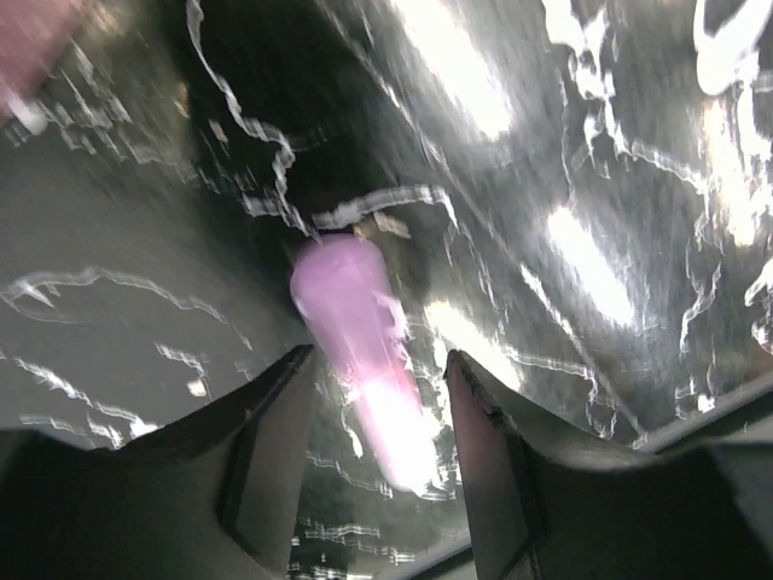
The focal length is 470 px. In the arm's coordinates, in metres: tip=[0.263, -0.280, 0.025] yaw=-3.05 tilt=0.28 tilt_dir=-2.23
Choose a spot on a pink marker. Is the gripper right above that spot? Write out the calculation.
Pink marker: pixel (344, 299)
Going straight down, the gripper lands at: (378, 342)
Gap right in the picture ~ -0.010 m
Gap up in the picture ~ 0.018 m
Picture right, in the arm's axes = (cos(yaw), sin(yaw)) = (cos(-3.05), sin(-3.05)) = (-0.996, -0.091)
Picture up, in the arm's axes = (-sin(yaw), cos(yaw)) = (0.091, -0.996)
Move = gap right * picture right + gap up * picture up = -0.010 * (-0.996, -0.091) + 0.018 * (0.091, -0.996) = (0.012, -0.017) m
New position = tip + move = (0.263, -0.280) + (0.012, -0.017) = (0.275, -0.297) m
Length of the move = sqrt(0.012**2 + (-0.017)**2) = 0.021 m
Lined up (within 0.02 m)? 0.021 >= 0.02, so no
